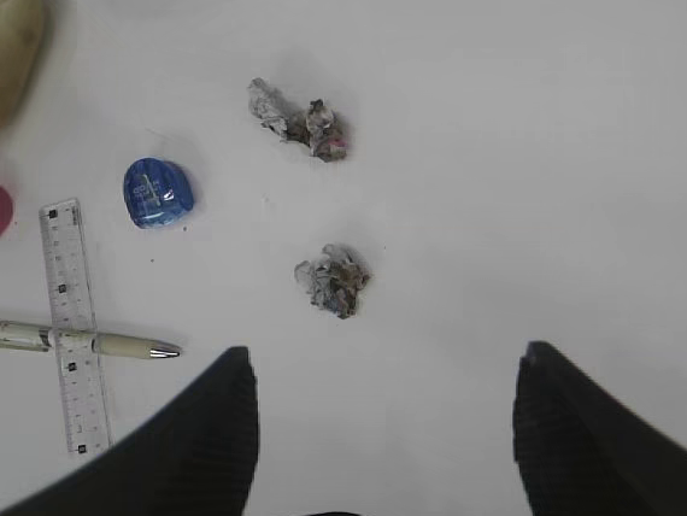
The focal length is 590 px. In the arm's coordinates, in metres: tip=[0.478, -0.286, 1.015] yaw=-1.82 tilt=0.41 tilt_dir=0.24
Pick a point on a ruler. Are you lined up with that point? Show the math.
Ruler: at (81, 381)
Spot straight below the gripper: (453, 254)
Error right in the image ≈ -0.235 m
Error up in the image ≈ -0.082 m
Image right, in the arm's axes = (cos(yaw), sin(yaw)) = (cos(-1.82), sin(-1.82)) = (-0.247, -0.969)
Image up, in the arm's axes = (-sin(yaw), cos(yaw)) = (0.969, -0.247)
Move = error right × image right + error up × image up = -0.235 × (-0.247, -0.969) + (-0.082) × (0.969, -0.247) = (-0.021, 0.248) m
Target = tip + move = (0.478, -0.286) + (-0.021, 0.248) = (0.457, -0.038) m
Length of the move = √((-0.021)² + 0.248²) = 0.249 m
Lined up (within 0.02 m)? 0.249 ≥ 0.02, so no
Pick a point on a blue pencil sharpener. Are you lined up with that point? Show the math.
Blue pencil sharpener: at (157, 187)
Spot straight below the gripper: (453, 254)
Error right in the image ≈ -0.178 m
Error up in the image ≈ 0.040 m
Image right, in the arm's axes = (cos(yaw), sin(yaw)) = (cos(-1.82), sin(-1.82)) = (-0.247, -0.969)
Image up, in the arm's axes = (-sin(yaw), cos(yaw)) = (0.969, -0.247)
Move = error right × image right + error up × image up = -0.178 × (-0.247, -0.969) + 0.040 × (0.969, -0.247) = (0.083, 0.163) m
Target = tip + move = (0.478, -0.286) + (0.083, 0.163) = (0.561, -0.123) m
Length of the move = √(0.083² + 0.163²) = 0.183 m
Lined up (within 0.02 m)? 0.183 ≥ 0.02, so no
